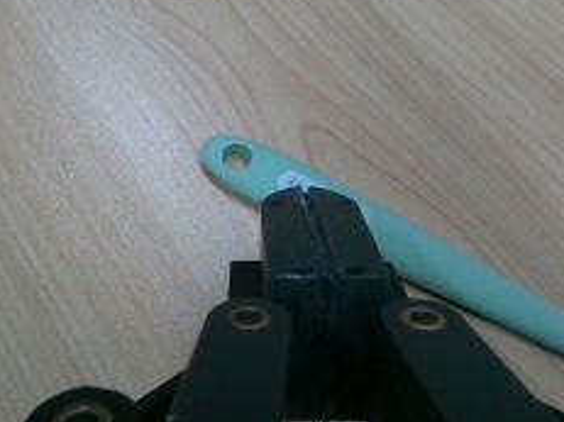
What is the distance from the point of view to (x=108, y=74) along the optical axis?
0.143 meters

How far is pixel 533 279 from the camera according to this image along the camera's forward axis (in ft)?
0.464

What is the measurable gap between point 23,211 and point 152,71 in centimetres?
5.1

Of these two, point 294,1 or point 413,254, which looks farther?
point 294,1

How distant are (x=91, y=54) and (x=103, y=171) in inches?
1.42

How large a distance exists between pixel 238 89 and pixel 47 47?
0.178 feet

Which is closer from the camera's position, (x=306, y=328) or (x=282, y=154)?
(x=306, y=328)

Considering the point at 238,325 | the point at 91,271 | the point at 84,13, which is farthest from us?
the point at 84,13

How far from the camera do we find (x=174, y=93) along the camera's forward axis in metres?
0.144

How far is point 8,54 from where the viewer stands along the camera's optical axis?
0.140 metres

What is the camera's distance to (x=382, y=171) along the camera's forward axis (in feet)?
0.477

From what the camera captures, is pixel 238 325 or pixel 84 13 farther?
pixel 84 13

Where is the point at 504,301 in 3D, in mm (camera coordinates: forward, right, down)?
(134, 55, 22)

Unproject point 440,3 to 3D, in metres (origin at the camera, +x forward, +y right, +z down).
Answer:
(0.169, 0.050, -0.066)

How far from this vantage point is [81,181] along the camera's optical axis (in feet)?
0.433

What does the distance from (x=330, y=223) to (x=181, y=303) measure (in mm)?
51

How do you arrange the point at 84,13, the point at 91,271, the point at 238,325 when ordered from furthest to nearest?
the point at 84,13, the point at 91,271, the point at 238,325

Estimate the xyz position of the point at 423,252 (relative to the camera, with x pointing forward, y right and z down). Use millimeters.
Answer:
(136, 36, 10)

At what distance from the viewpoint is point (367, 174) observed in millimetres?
145

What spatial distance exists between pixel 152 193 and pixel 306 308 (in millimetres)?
69

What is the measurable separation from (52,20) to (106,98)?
0.030 meters

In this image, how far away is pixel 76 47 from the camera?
144mm

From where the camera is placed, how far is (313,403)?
0.263ft
